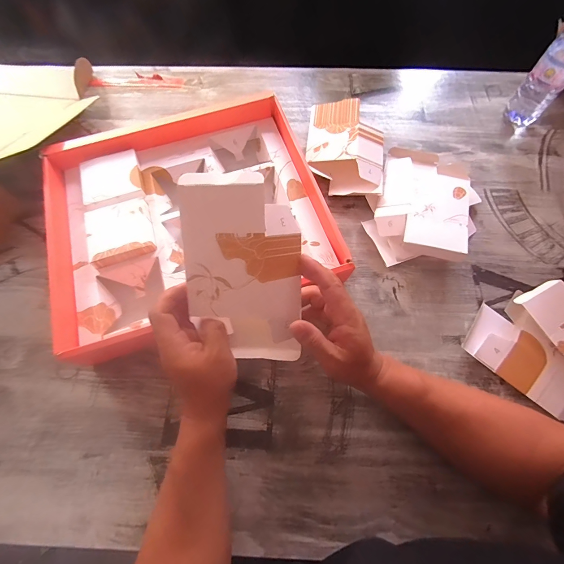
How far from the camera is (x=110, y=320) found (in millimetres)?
414

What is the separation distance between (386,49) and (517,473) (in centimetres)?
121.5

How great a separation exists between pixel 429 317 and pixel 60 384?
1.666ft

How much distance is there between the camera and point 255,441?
0.388 m

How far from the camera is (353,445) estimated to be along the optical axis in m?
0.381

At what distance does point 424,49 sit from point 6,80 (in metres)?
1.135

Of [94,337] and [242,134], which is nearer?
[94,337]

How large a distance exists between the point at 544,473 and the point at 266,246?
37.1 cm

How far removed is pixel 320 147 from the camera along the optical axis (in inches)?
20.76

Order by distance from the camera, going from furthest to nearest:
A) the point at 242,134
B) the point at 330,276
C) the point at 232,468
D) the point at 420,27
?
the point at 420,27, the point at 242,134, the point at 232,468, the point at 330,276

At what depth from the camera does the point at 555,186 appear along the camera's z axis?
528 millimetres

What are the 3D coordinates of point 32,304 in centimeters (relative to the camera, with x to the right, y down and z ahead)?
(-35.8, 3.3, 45.0)

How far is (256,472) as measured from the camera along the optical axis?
1.236 ft

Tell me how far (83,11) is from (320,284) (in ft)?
5.697

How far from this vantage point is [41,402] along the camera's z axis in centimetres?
40.7

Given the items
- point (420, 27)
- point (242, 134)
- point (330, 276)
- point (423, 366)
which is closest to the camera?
point (330, 276)

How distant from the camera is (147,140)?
0.513m

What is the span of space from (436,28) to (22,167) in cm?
113.0

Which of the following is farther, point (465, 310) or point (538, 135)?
point (538, 135)

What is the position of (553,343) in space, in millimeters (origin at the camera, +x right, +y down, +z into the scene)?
(339, 77, 392)

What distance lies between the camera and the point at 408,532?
1.158 feet

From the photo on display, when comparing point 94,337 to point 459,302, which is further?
point 459,302

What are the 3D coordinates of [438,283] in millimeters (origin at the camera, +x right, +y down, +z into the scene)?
(231, 2, 464)
